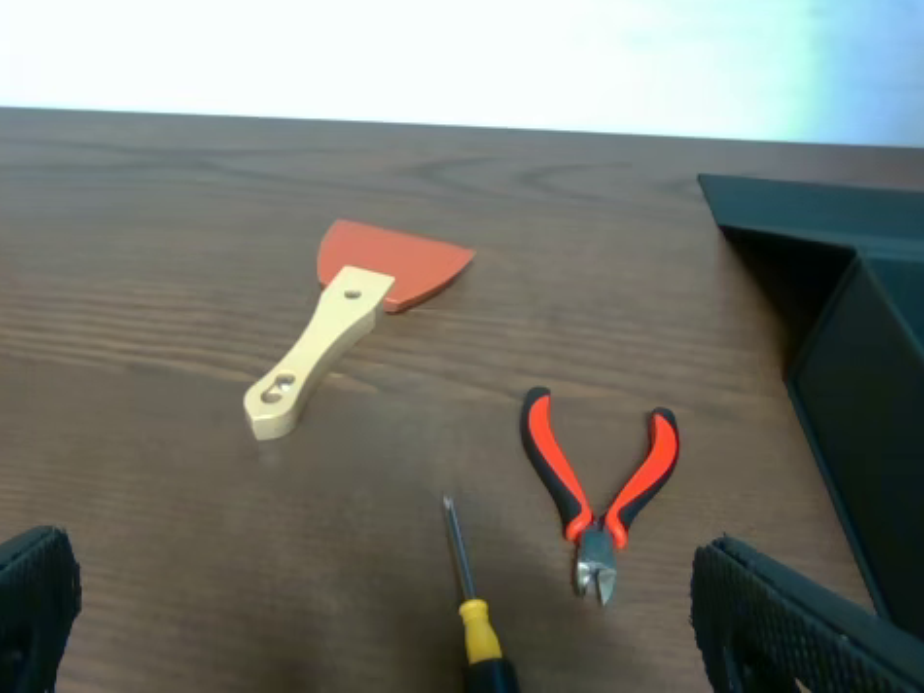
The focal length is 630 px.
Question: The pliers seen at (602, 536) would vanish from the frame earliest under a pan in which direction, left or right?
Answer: left

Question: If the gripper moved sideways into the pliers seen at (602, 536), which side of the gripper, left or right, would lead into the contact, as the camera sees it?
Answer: right

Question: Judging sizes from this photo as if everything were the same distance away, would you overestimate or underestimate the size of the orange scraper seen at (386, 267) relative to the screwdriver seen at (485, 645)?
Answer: underestimate

